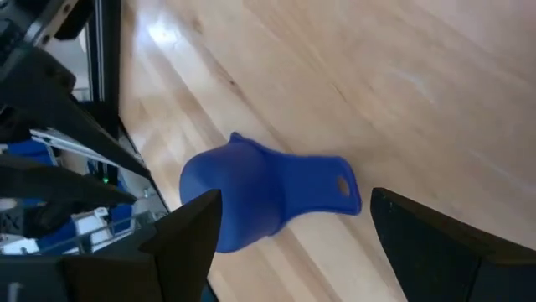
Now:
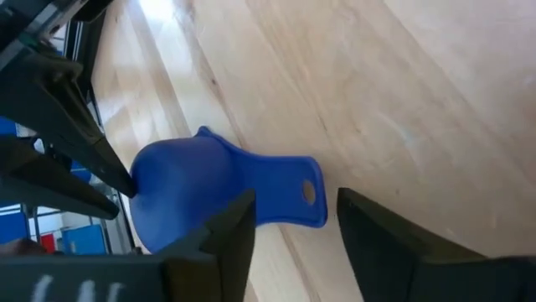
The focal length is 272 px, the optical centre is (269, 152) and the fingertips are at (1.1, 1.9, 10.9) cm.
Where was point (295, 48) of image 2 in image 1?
[298, 30]
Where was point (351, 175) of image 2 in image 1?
[375, 129]
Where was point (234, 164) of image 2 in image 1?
[269, 165]
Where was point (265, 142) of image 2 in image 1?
[293, 124]
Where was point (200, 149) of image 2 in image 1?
[235, 156]
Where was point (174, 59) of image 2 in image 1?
[191, 73]
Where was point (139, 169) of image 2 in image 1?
[184, 185]
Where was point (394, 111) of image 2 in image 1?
[400, 62]
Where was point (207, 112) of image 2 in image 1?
[233, 114]
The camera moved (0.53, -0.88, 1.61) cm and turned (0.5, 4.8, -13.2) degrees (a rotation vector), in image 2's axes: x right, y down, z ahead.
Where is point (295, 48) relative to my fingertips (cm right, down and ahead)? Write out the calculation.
In image 1: (298, 30)
Lens distortion: small
With the camera's turn undone = (298, 30) rotated by (-0.5, -4.8, 13.2) degrees = (302, 41)
Parallax in x = 302 − 295 = 7 px, too small to triangulate
Depth ≈ 12.4 cm
Right of the camera = (x − centre x) × depth / focal length = (295 − 269) × 12.4 / 272 = 1.2 cm
Down from the camera = (y − centre y) × depth / focal length = (48 − 152) × 12.4 / 272 = -4.7 cm
Offset = (right, down, depth) − fingertips = (1.2, -4.7, 12.4) − (1.1, 1.9, 10.9) = (0.1, -6.6, 1.5) cm
Is that point where the fingertips would close? no
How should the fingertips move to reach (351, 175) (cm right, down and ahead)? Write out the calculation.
In image 1: (375, 129)
Lens distortion: small
With the camera's turn undone = (375, 129) rotated by (-0.5, -4.8, 13.2) degrees = (352, 154)
Parallax in y = 154 − 175 = -21 px
Pixels from centre = 154 − 152 = 2 px
Depth = (focal length × move down − pixels from centre × move ahead) / parallax = (272 × (-0.88) − 2 × 1.61) / (-21) = (-239.36 − 3.22) / (-21) = -242.58 / (-21) = 11.6 cm
Right of the camera = (x − centre x) × depth / focal length = (351 − 269) × 11.6 / 272 = 3.5 cm
Down from the camera = (y − centre y) × depth / focal length = (175 − 152) × 11.6 / 272 = 1.0 cm
Offset = (right, down, depth) − fingertips = (3.5, 1.0, 11.6) − (1.1, 1.9, 10.9) = (2.4, -0.9, 0.7) cm
Is that point where the fingertips would close? maybe
